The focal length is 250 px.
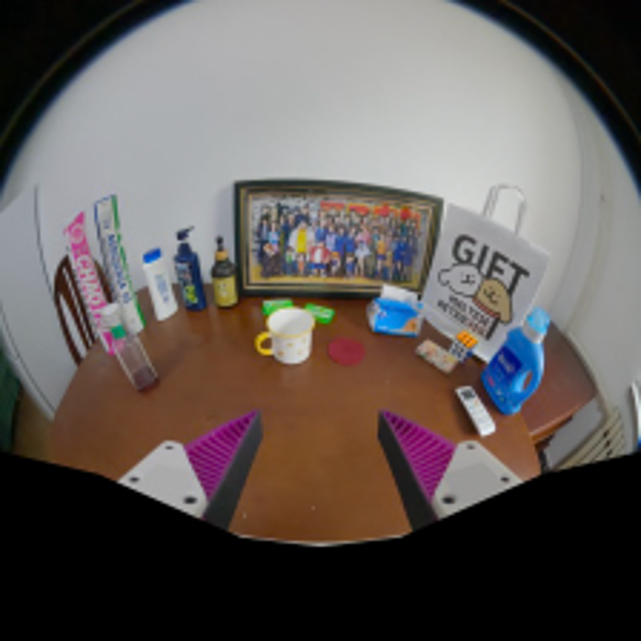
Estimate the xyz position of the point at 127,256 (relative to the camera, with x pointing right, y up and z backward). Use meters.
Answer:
(-0.712, 0.230, -0.680)

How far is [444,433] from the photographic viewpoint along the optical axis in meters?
0.406

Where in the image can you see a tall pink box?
[87,279]

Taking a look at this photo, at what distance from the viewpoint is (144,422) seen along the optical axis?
365mm

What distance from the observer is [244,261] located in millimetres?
680

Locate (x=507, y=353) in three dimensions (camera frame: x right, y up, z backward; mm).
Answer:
(405, -75, -428)

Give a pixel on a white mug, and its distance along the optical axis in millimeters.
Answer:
(290, 336), 480 millimeters

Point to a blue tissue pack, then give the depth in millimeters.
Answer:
(393, 321), 629 millimeters

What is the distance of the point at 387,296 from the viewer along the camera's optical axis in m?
0.606

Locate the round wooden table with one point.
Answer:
[316,430]

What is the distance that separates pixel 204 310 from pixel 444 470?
2.327 ft

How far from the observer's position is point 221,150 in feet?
1.799

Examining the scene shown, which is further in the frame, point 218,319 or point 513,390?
point 218,319

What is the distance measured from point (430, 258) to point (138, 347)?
80.2 centimetres

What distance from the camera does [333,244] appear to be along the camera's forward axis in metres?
0.685

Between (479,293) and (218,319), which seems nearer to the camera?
(479,293)

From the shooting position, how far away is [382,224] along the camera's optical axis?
26.32 inches

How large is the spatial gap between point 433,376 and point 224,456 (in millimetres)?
532

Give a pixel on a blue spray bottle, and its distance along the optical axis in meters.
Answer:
(519, 364), 0.395 meters

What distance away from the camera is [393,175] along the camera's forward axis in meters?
0.631

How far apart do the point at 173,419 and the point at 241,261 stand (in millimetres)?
460

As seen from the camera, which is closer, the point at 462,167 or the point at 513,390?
the point at 513,390
